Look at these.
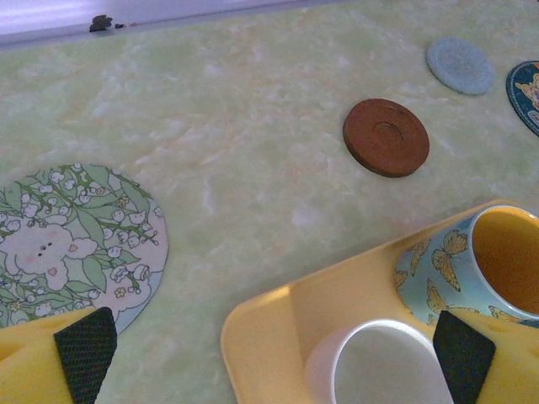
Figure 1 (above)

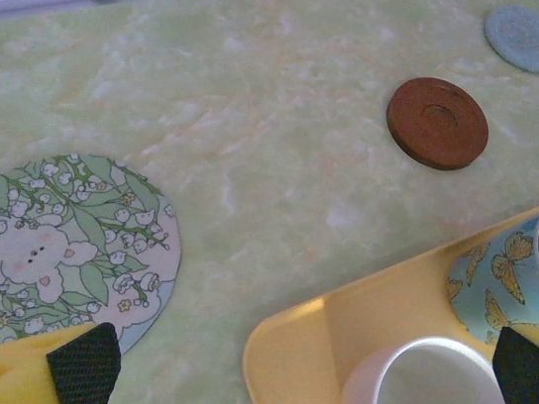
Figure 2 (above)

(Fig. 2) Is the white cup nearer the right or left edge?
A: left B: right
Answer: B
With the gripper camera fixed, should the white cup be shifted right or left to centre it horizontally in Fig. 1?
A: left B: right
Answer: A
